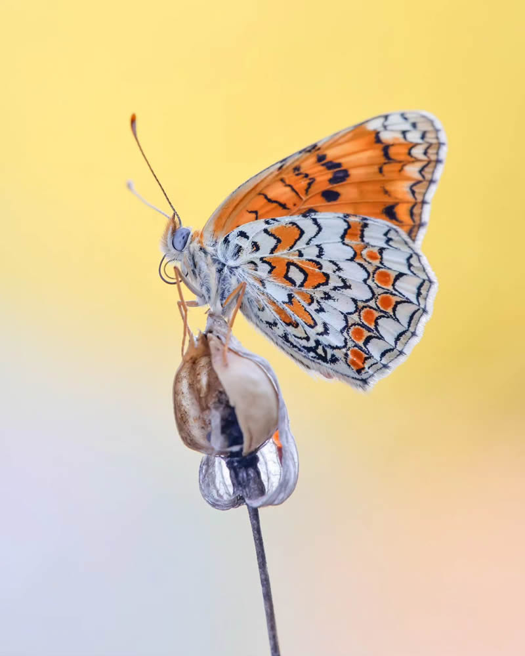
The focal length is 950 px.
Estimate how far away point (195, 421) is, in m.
0.069
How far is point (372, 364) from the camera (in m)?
0.094
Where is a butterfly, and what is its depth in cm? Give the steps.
Pixel: (326, 248)
Edges: (216, 311), (444, 153)
Apparent span = sqrt((444 - 216)^2 + (311 - 153)^2) = 277 px
Actual span: about 2.8 cm
Depth = focal length * actual span / apparent span = 950 * 2.8 / 277 = 9.6 cm
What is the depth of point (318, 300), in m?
0.098
